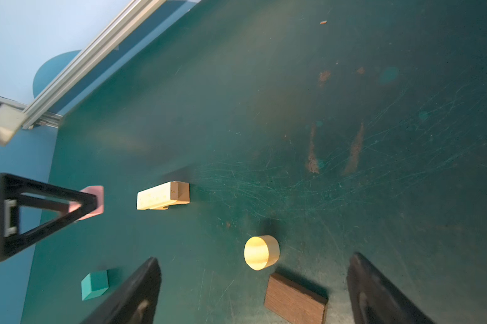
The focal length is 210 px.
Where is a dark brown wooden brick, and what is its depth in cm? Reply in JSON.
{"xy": [295, 305], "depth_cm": 20.8}
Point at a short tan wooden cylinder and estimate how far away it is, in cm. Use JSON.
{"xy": [261, 252], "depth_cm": 22.3}
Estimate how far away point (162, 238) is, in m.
0.345
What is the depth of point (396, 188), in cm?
20.1
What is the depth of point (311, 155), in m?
0.252
